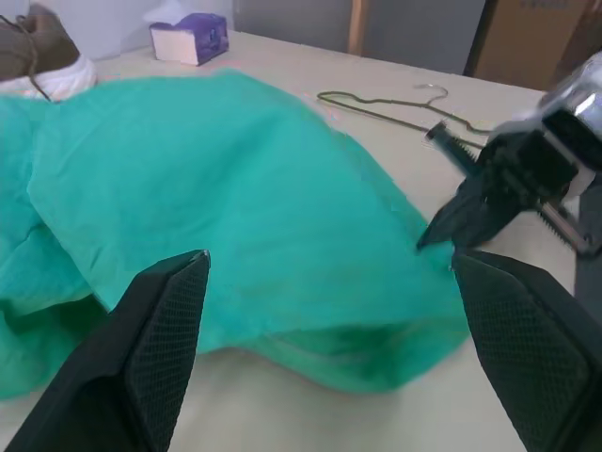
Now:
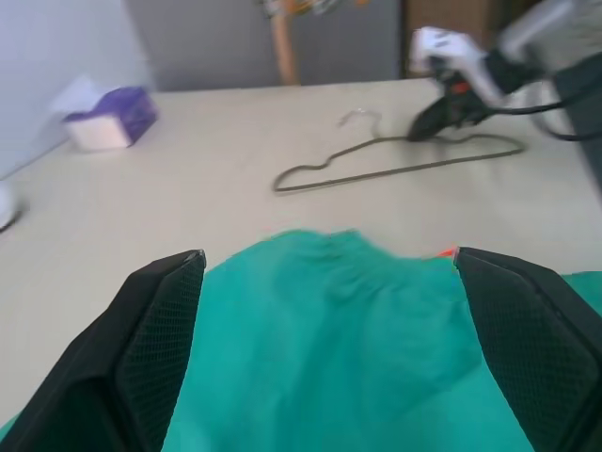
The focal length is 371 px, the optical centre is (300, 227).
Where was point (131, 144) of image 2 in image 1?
[199, 64]
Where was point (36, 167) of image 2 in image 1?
[116, 60]
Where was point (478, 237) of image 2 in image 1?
hidden
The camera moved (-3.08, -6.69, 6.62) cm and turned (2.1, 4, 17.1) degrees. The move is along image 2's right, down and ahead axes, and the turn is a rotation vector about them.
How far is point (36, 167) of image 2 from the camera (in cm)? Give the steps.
Same point in image 1: (116, 60)
Lens distortion: too large to triangulate
Depth ≈ 59.4 cm
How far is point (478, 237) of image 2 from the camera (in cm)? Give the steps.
Same point in image 1: hidden, so can't triangulate
Depth ≈ 31.0 cm
